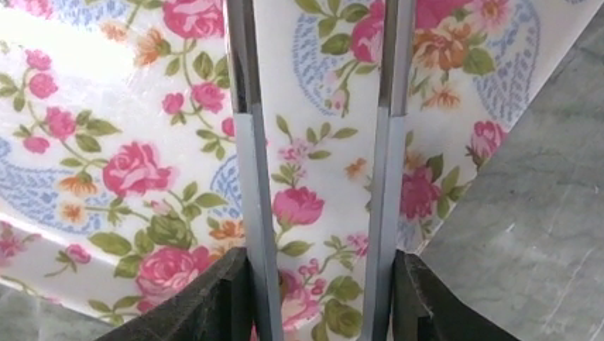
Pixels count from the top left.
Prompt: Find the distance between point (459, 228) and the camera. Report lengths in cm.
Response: 20.7 cm

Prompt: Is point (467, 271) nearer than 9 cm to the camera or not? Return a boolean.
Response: false

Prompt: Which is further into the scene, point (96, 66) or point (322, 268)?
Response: point (322, 268)

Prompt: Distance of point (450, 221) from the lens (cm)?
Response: 20.6 cm

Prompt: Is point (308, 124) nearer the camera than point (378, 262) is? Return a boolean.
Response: false

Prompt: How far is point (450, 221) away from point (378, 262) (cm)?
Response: 7.3 cm

